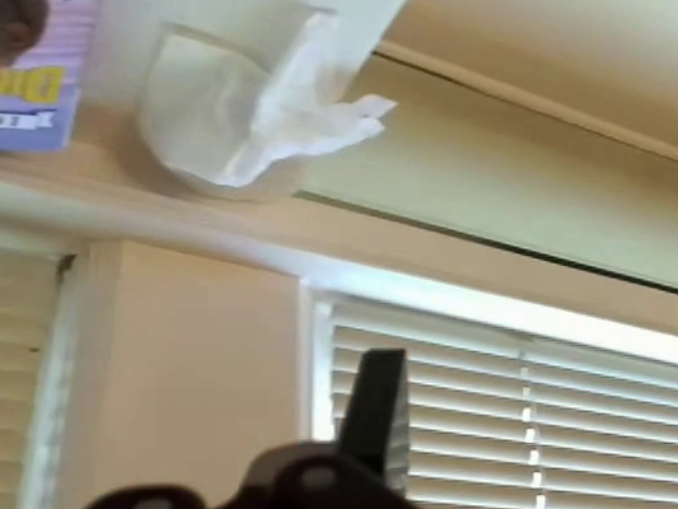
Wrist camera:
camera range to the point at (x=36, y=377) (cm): 62.1
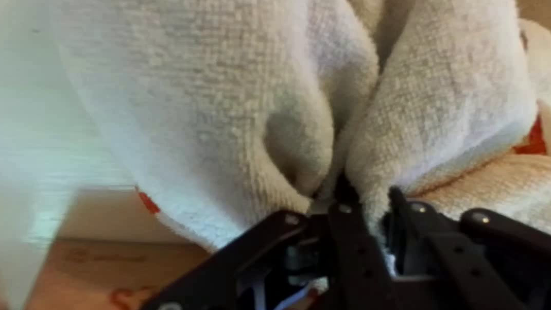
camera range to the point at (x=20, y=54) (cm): 12.4
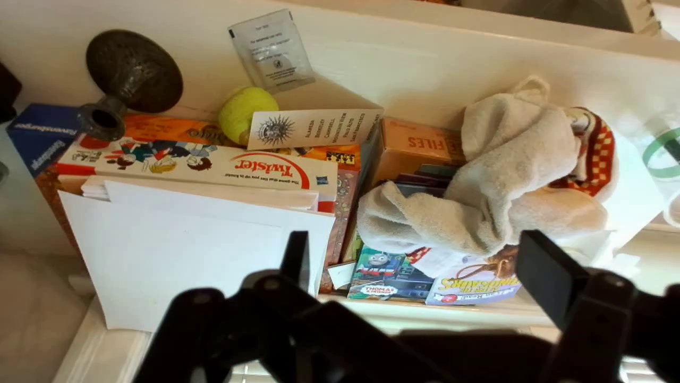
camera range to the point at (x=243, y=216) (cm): 37.5
